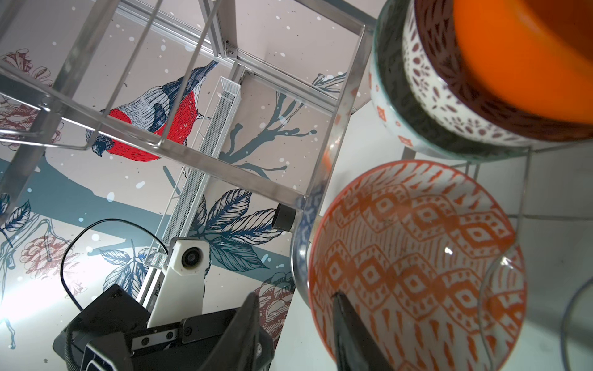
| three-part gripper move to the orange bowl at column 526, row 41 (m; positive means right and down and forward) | (+0.075, -0.095, +0.015) |
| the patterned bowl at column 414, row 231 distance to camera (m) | 0.153 |
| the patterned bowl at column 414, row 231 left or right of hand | right |
